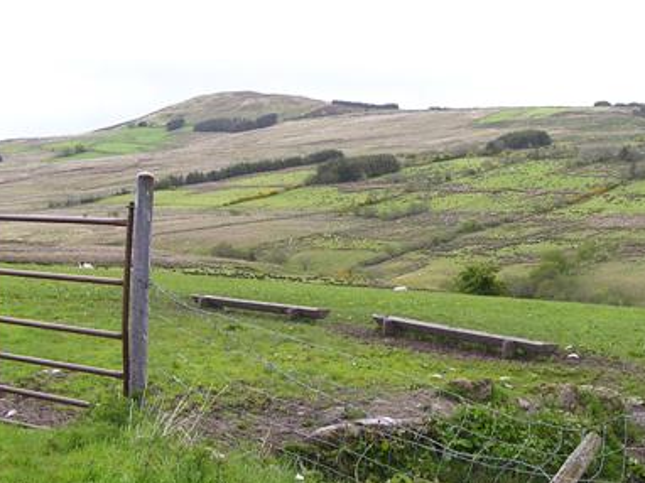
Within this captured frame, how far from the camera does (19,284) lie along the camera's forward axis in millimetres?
20331

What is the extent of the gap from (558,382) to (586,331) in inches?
199

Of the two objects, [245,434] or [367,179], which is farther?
[367,179]

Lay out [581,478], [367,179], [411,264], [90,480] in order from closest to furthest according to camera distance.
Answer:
[90,480], [581,478], [411,264], [367,179]

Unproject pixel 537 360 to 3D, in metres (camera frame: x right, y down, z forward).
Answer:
(3.57, 1.97, 14.85)

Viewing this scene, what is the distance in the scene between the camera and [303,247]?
40372 mm

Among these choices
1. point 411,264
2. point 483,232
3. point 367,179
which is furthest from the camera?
point 367,179

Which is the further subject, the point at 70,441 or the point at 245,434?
the point at 245,434

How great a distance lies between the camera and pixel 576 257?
34.7m

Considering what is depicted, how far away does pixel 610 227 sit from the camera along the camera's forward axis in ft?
139

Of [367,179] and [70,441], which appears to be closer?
[70,441]

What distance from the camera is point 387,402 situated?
10.8 metres

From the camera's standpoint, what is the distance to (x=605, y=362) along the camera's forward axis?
14.8 metres

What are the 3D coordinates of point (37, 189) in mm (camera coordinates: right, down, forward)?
(-23086, -4135, 74399)

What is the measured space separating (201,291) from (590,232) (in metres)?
25.3

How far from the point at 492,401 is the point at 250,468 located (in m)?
4.96

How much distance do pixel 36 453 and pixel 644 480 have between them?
566 centimetres

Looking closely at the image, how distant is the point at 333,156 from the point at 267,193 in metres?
15.1

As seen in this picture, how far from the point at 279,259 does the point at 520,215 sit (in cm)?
1597

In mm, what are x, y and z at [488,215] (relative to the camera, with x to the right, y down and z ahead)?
(8837, -1376, 48181)

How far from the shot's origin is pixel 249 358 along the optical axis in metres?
13.5

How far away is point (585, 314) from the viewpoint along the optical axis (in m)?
20.2

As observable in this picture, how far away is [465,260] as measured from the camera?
36.5m
